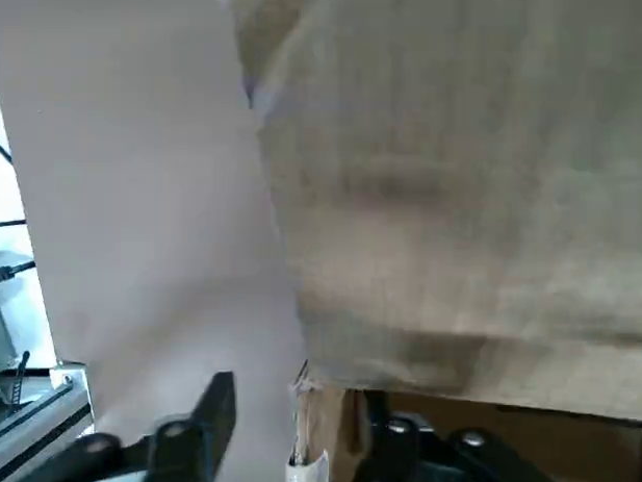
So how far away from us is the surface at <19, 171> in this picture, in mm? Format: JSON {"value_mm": 375}
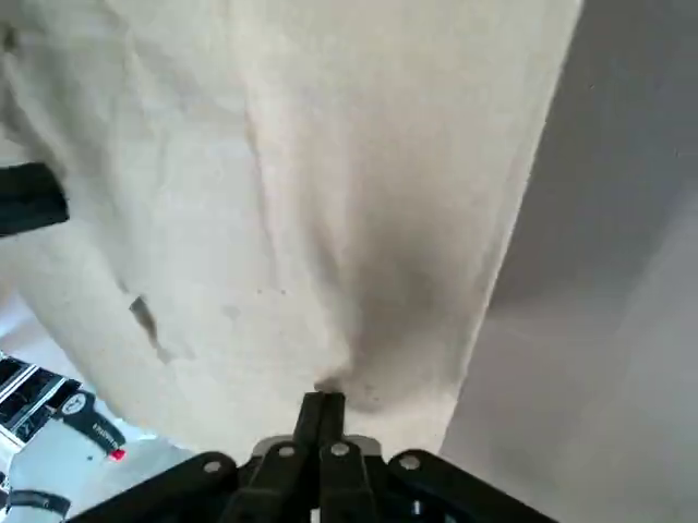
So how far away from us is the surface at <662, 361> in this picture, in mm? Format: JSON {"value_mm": 341}
